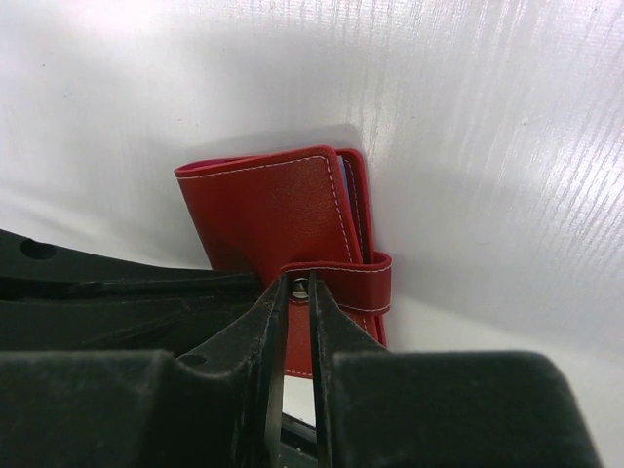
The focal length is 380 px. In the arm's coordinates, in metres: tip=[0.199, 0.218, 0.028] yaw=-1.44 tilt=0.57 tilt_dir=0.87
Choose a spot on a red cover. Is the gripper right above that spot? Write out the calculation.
Red cover: pixel (271, 214)
Spot straight below the gripper: (303, 281)
Error right in the image ≈ -0.014 m
Error up in the image ≈ 0.026 m
Image right, in the arm's axes = (cos(yaw), sin(yaw)) = (cos(-1.44), sin(-1.44)) = (0.130, -0.991)
Image up, in the arm's axes = (-sin(yaw), cos(yaw)) = (0.991, 0.130)
Move = error right × image right + error up × image up = -0.014 × (0.130, -0.991) + 0.026 × (0.991, 0.130) = (0.024, 0.017) m
Goal = tip + move = (0.199, 0.218) + (0.024, 0.017) = (0.223, 0.235) m
Length of the move = √(0.024² + 0.017²) = 0.029 m
Lined up (within 0.02 m)? 0.029 ≥ 0.02, so no
